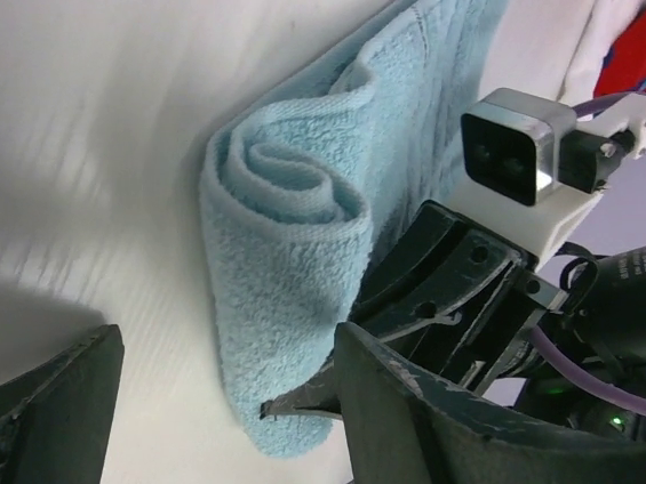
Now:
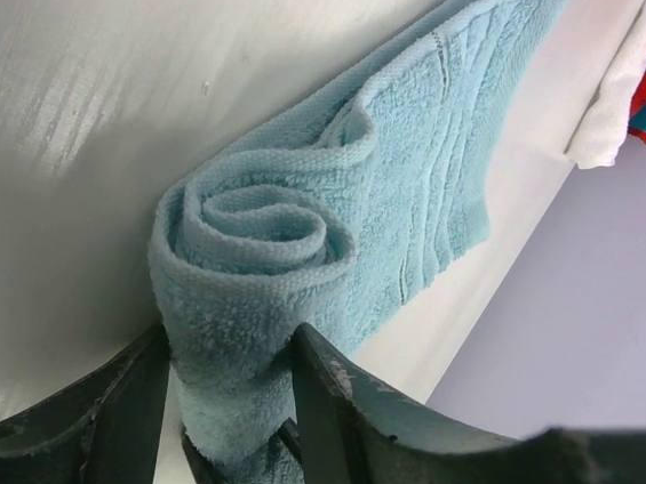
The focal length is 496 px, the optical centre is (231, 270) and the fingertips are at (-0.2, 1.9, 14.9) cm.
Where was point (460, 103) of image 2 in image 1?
[439, 70]
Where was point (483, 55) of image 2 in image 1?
[454, 28]
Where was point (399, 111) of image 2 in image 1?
[392, 70]
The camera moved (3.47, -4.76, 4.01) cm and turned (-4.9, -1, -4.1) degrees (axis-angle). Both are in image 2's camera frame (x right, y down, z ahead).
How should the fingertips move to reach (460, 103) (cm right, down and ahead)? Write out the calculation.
In image 1: (439, 70)
Lens distortion: small
Corrected for the turn = (439, 70) rotated by (4.9, 1, 4.1) degrees = (474, 34)
Disparity in y = 34 - 103 = -69 px
Pixels from centre = 34 - 270 = -236 px
Depth = (focal length * move down - pixels from centre * move ahead) / disparity = (496 * (-4.76) - (-236) * 4.01) / (-69) = (-2360.96 - (-946.36)) / (-69) = -1414.6 / (-69) = 20.5 cm
Right of the camera: about 9.5 cm
Down from the camera: about -7.0 cm
From the fingertips = (right, down, depth) - fingertips = (9.5, -7.0, 20.5) - (-0.2, 1.9, 14.9) = (9.7, -8.9, 5.6) cm
Between the fingers? no
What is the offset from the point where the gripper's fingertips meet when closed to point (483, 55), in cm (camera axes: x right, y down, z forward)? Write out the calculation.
In image 1: (454, 28)
Lens distortion: small
Corrected for the turn = (454, 28) rotated by (4.9, 1, 4.1) degrees = (494, -11)
Disparity in y = -11 - 55 = -66 px
Pixels from centre = -11 - 270 = -281 px
Depth = (focal length * move down - pixels from centre * move ahead) / disparity = (496 * (-4.76) - (-281) * 4.01) / (-66) = (-2360.96 - (-1126.81)) / (-66) = -1234.15 / (-66) = 18.7 cm
Right of the camera = (x - centre x) * depth / focal length = (483 - 231) * 18.7 / 496 = 9.5 cm
Down from the camera = (y - centre y) * depth / focal length = (55 - 270) * 18.7 / 496 = -8.1 cm
From the fingertips = (right, down, depth) - fingertips = (9.5, -8.1, 18.7) - (-0.2, 1.9, 14.9) = (9.7, -10.0, 3.8) cm
Between the fingers? no
